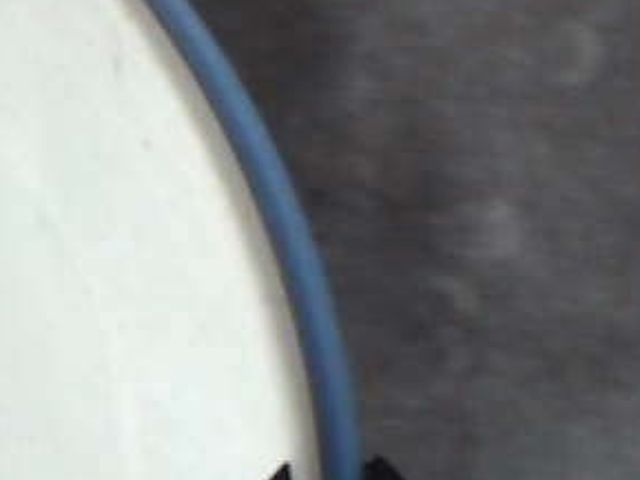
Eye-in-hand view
[request] Please compute the straight-line distance between pixel <220, 348> and pixel <162, 383>. (Unit: millimetres)
[reply] 13 millimetres
[request] Estimate depth: pixel <419, 432>.
1. 160 millimetres
2. 317 millimetres
3. 225 millimetres
[reply] 3
[request] Give the depth of pixel <184, 341> relative to the camera.
1. 674 millimetres
2. 153 millimetres
3. 73 millimetres
4. 321 millimetres
[reply] 2
[request] Tell me the distance between the camera and pixel <220, 348>.
1. 245 millimetres
2. 149 millimetres
[reply] 2
[request] Measured from the camera, is pixel <162, 383> farther than pixel <532, 133>?
1. Yes
2. No
[reply] 2
[request] What is the Euclidean distance between pixel <269, 7> and pixel <419, 432>?
1. 55 millimetres
2. 119 millimetres
3. 563 millimetres
4. 259 millimetres
[reply] 2
